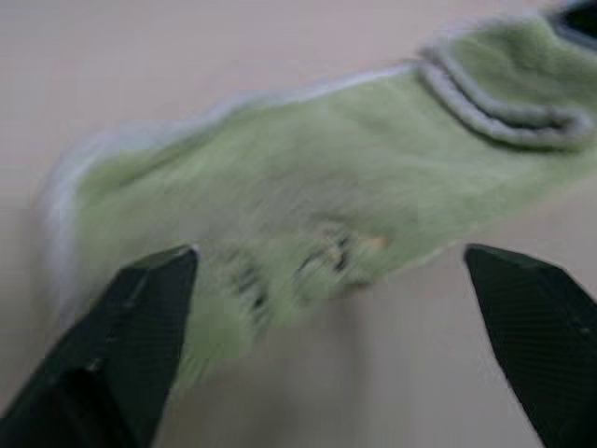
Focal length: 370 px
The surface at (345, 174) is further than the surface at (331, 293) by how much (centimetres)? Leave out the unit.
3.6
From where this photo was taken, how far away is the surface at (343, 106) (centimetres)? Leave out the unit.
20.1
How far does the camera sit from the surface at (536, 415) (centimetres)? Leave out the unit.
7.0
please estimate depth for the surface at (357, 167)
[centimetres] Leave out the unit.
16.9
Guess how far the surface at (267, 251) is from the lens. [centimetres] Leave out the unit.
13.2
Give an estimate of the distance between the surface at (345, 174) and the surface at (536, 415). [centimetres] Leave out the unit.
11.5
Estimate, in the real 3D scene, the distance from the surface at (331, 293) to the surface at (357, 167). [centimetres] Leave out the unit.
6.6
